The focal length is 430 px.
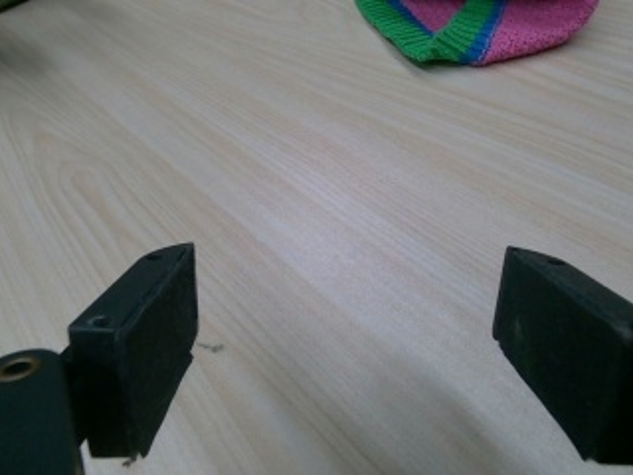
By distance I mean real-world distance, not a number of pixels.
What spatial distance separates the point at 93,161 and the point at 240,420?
0.156m

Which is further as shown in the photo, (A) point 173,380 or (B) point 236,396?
(B) point 236,396

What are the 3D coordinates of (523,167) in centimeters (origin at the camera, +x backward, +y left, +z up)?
(-17.0, -8.1, 2.7)

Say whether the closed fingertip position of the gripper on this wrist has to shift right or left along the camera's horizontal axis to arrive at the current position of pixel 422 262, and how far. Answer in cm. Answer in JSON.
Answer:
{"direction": "right", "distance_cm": 3.1}

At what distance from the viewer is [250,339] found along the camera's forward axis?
0.143 meters

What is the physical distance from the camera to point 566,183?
162 millimetres

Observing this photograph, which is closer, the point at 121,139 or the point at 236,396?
the point at 236,396

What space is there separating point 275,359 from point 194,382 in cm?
2.7

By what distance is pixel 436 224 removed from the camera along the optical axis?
159 mm

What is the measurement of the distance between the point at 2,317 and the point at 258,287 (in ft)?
0.337

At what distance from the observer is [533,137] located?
179mm

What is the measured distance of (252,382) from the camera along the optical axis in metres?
0.133

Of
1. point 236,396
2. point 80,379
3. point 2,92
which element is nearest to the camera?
point 80,379

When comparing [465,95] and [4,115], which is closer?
[465,95]

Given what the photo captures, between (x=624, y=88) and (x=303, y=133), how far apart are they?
140mm

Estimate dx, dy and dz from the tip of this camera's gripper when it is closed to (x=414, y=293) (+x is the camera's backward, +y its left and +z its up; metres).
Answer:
(-0.031, -0.027, -0.012)

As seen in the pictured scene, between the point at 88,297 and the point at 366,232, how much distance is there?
110mm

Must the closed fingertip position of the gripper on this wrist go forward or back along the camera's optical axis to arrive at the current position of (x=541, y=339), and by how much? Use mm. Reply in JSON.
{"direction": "back", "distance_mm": 31}

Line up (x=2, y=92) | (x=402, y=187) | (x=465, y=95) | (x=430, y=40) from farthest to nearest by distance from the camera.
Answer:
(x=2, y=92), (x=430, y=40), (x=465, y=95), (x=402, y=187)

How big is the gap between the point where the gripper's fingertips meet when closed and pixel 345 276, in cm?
4.0

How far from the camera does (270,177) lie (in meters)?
0.187

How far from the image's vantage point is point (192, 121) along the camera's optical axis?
221mm

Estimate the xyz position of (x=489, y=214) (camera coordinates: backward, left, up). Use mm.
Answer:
(-158, -63, 8)

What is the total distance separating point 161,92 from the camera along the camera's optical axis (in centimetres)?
24.3

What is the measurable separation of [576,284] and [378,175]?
0.360 feet

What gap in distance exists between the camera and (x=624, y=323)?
64 mm

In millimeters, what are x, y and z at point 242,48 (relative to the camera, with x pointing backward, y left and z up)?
(-259, 45, 115)
